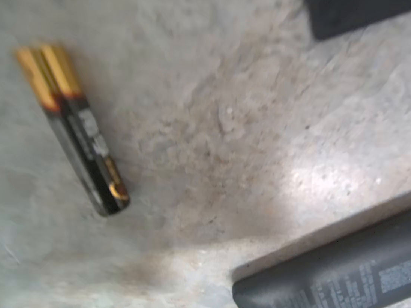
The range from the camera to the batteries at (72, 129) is 7.0 centimetres.
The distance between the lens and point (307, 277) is 8.6 centimetres.
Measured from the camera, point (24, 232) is 9.4 centimetres away.
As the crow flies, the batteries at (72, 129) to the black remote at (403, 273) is 12.2 centimetres.
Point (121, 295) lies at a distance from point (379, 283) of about 10.6 centimetres.
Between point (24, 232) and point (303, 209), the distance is 9.7 centimetres.
